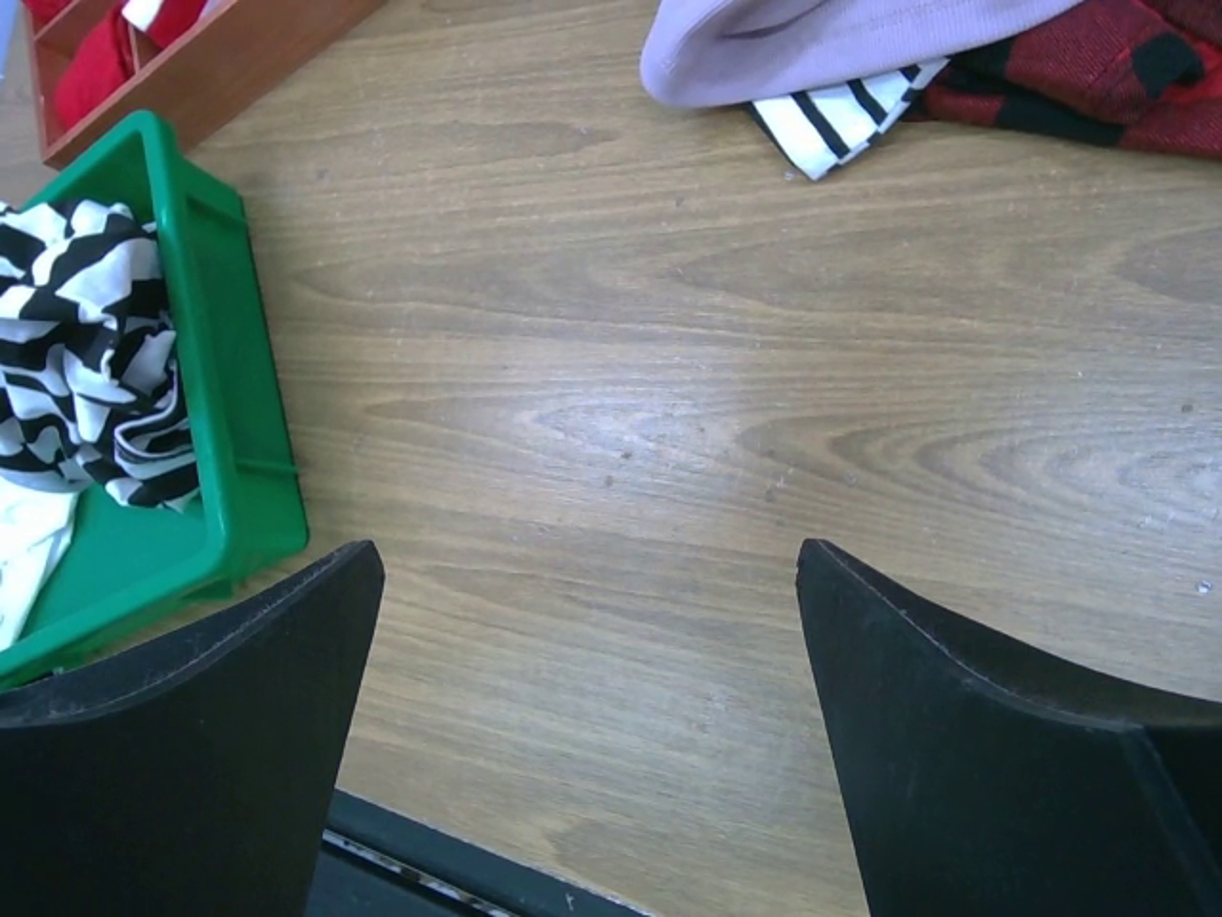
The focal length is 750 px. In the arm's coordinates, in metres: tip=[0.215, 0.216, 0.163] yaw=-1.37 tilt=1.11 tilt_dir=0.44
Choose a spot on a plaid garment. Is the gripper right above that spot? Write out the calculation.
Plaid garment: pixel (1114, 75)
Going straight down, the gripper lands at: (768, 581)
Offset right in the image ≈ 0.122 m
Offset up in the image ≈ 0.145 m
Image right, in the arm's axes = (cos(yaw), sin(yaw)) = (cos(-1.37), sin(-1.37)) = (0.199, -0.980)
Image up, in the arm's axes = (-sin(yaw), cos(yaw)) = (0.980, 0.199)
Move = offset right × image right + offset up × image up = 0.122 × (0.199, -0.980) + 0.145 × (0.980, 0.199) = (0.166, -0.091) m
New position = tip + move = (0.215, 0.216) + (0.166, -0.091) = (0.381, 0.125) m
Length of the move = √(0.166² + (-0.091)²) = 0.189 m
Lined up (within 0.02 m)? 0.189 ≥ 0.02, so no
